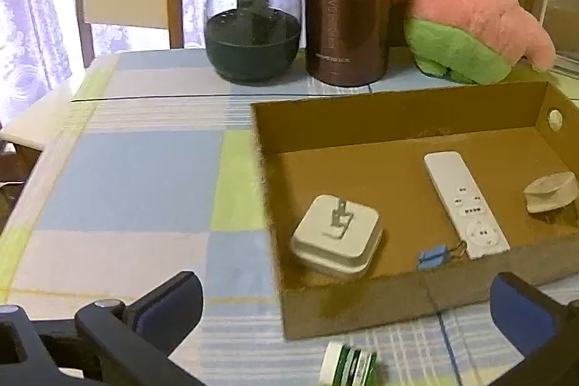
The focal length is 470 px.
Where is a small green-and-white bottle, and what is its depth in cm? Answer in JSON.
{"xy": [349, 366], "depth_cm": 27.1}
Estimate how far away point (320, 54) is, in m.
0.566
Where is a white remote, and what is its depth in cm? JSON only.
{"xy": [464, 202], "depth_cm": 40.3}
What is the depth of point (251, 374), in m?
0.288
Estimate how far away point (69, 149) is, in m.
0.446
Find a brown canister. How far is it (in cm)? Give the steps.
Position in the image: (351, 4)
Endpoints: (304, 2), (392, 5)
Span in pixels = sqrt((392 - 304)^2 + (5 - 2)^2) = 88 px
Actual span ≈ 10.4 cm
Distance = focal length * actual span / span in pixels = 470 * 10.4 / 88 = 55.5 cm
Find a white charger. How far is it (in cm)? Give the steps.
Position in the image: (336, 233)
Endpoints: (297, 224), (376, 250)
Span in pixels = sqrt((376 - 297)^2 + (250 - 224)^2) = 83 px
Actual span ≈ 6.4 cm
Distance = focal length * actual span / span in pixels = 470 * 6.4 / 83 = 36.2 cm
